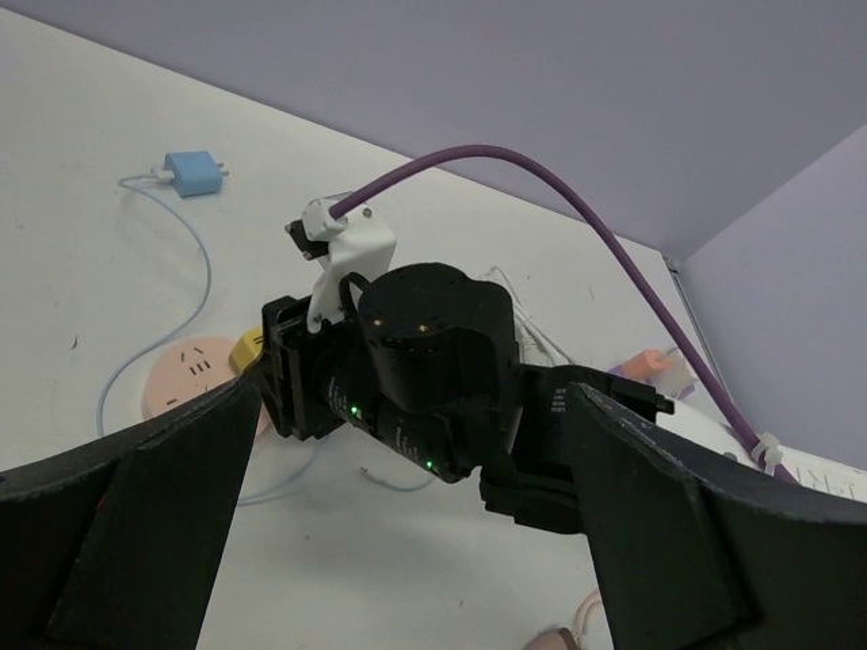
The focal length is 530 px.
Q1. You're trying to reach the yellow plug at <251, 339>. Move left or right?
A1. Left, that's it.

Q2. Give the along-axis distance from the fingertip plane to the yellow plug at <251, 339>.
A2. About 196 mm along the axis.

